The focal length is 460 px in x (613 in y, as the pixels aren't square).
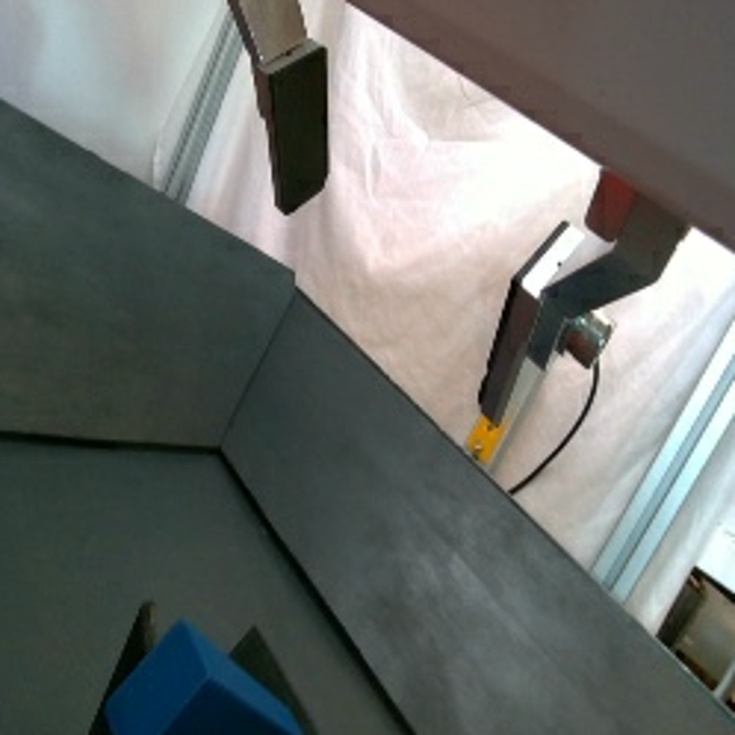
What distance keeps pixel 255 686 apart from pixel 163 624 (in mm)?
137

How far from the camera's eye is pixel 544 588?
44.1cm

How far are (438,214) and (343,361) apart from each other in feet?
0.724

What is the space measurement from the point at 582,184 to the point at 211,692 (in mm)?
592

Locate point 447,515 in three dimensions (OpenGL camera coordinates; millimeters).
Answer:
(83, -115, -481)

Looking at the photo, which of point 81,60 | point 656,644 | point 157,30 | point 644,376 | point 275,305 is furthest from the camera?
point 157,30

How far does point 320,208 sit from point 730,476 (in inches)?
23.85

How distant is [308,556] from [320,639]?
65 millimetres

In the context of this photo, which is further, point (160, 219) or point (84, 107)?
point (84, 107)

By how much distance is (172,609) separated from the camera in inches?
13.09

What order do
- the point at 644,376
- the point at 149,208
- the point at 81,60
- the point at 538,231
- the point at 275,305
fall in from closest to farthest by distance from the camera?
the point at 149,208, the point at 644,376, the point at 538,231, the point at 275,305, the point at 81,60

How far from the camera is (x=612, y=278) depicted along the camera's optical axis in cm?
9.0

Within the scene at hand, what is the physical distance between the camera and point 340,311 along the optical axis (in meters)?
0.719

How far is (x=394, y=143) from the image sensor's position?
2.407 feet

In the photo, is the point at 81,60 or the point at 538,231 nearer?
the point at 538,231

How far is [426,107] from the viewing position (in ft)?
2.399

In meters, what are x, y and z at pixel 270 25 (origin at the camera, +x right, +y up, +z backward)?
(-0.027, 0.071, -0.128)

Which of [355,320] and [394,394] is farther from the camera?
[355,320]

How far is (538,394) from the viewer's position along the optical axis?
23.37 inches

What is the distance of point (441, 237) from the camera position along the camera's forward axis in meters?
0.657

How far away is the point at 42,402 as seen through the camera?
0.373m

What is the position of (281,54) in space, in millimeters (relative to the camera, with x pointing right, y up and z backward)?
(-25, 68, -132)

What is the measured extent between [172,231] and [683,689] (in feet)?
1.938
